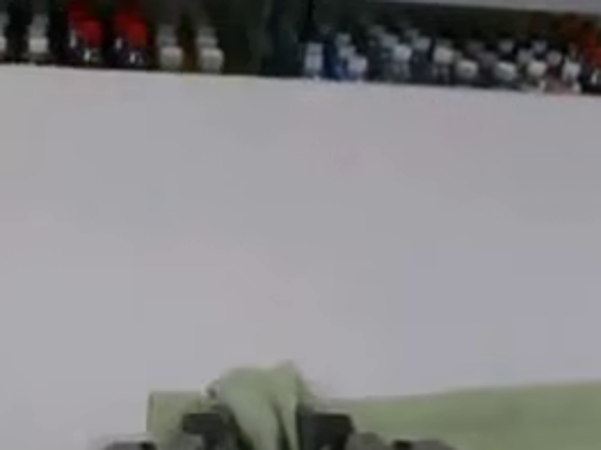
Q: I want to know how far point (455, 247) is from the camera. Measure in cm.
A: 40.6
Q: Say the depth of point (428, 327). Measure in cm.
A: 34.2
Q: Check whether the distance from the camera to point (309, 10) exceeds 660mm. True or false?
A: True
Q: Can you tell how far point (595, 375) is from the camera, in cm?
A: 33.4
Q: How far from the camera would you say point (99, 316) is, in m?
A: 0.309
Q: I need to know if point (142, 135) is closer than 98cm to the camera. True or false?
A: True
